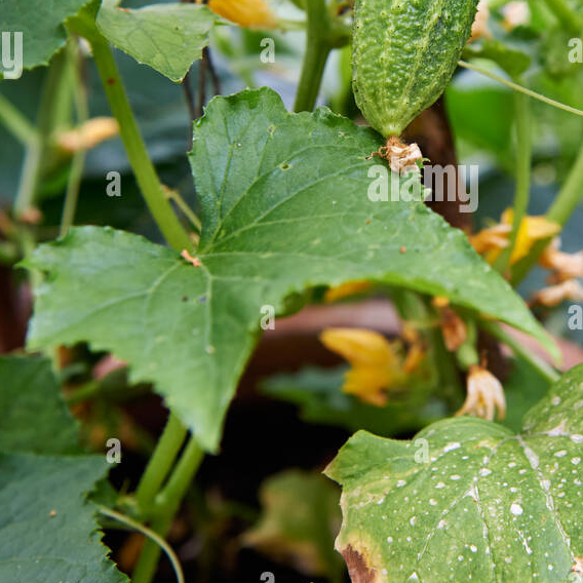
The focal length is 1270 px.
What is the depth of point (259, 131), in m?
0.40
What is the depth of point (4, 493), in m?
0.45
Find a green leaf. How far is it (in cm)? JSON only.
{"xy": [254, 256], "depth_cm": 36.4}
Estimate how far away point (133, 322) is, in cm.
34.3
